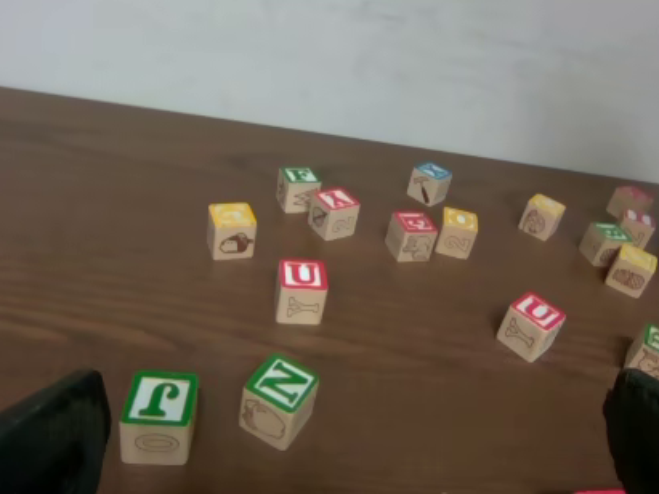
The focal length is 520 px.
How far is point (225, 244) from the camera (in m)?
0.38
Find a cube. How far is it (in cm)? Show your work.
Pixel: (533, 321)
Endpoints: (514, 350), (545, 302)
Span in pixels = sqrt((545 - 514)^2 + (350 - 302)^2) = 57 px
Physical span: about 4.0 cm
Depth = focal length * physical span / span in pixels = 520 * 4.0 / 57 = 36.5 cm
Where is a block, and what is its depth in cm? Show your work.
Pixel: (159, 416)
Endpoints: (154, 463), (161, 370)
Span in pixels = sqrt((161 - 154)^2 + (463 - 370)^2) = 93 px
Physical span: about 4.2 cm
Depth = focal length * physical span / span in pixels = 520 * 4.2 / 93 = 23.5 cm
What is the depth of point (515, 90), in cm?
61.3
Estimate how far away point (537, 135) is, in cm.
64.6
